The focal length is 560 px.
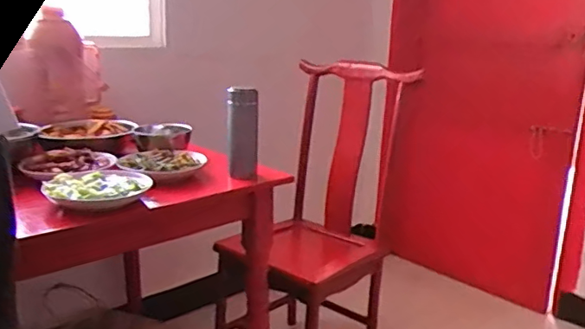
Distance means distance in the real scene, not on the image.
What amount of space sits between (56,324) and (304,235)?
824 millimetres

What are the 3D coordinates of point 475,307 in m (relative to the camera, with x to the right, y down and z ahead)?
(0.707, 0.554, 2.170)

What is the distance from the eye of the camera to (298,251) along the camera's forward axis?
1751 millimetres

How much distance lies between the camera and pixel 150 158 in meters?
1.234

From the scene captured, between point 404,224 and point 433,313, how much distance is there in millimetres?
480

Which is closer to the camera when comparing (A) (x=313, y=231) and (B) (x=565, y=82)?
(A) (x=313, y=231)

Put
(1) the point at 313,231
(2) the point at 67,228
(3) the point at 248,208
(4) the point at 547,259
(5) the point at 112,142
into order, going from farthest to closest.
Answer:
(4) the point at 547,259 > (1) the point at 313,231 > (5) the point at 112,142 > (3) the point at 248,208 > (2) the point at 67,228

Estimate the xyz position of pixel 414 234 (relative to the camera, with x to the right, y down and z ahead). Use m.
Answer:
(0.541, 0.308, 2.479)

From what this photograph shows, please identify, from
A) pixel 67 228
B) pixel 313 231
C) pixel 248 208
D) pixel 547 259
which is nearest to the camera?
pixel 67 228

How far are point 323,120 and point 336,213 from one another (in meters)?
0.402

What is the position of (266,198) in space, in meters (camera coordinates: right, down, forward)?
(-0.055, 0.071, 1.169)

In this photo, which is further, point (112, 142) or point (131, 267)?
point (131, 267)

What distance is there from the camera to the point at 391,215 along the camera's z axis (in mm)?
2427

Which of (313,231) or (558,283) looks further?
(558,283)

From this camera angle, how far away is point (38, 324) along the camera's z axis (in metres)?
1.693

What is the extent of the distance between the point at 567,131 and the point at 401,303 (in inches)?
34.74

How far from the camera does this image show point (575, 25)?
2069 millimetres

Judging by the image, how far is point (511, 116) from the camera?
2.351m

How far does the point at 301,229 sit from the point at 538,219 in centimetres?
127.2

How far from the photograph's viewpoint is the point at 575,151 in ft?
6.799

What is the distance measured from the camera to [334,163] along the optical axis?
6.244ft

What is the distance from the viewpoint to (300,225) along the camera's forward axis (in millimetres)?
1884

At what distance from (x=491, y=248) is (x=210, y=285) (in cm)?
129.8
